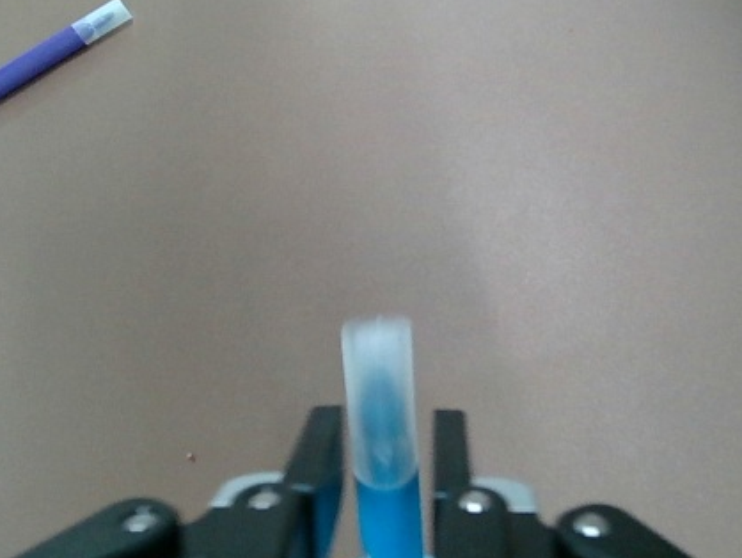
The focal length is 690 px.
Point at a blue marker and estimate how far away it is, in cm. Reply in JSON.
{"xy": [384, 541], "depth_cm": 14.3}
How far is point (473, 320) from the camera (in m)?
0.310
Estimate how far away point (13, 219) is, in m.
0.389
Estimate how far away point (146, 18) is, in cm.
45.8
